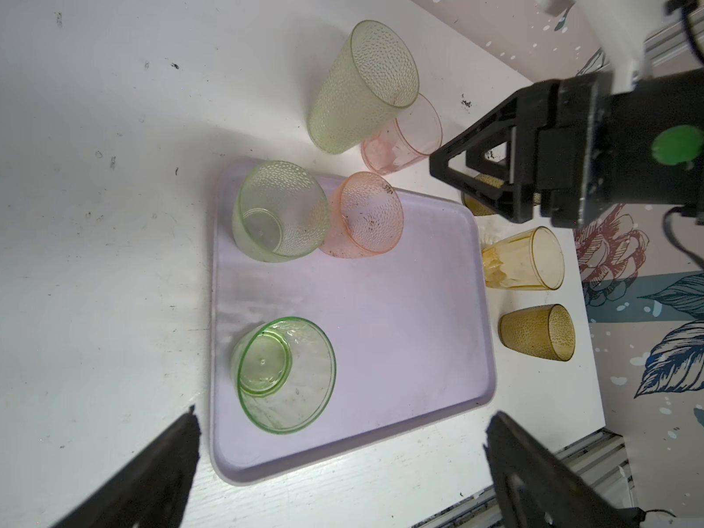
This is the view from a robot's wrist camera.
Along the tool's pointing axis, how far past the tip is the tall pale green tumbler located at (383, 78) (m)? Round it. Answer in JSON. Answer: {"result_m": 0.29}
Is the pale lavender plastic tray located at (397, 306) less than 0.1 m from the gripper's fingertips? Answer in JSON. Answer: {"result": false}
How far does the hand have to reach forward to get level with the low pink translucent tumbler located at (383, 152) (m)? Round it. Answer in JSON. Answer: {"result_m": 0.30}
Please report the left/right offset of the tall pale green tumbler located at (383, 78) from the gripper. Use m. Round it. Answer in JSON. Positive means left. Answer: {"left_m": -0.05}
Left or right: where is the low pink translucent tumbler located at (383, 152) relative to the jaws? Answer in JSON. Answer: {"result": "right"}
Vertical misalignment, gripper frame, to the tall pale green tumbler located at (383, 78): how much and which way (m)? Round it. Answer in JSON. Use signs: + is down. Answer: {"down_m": -0.10}
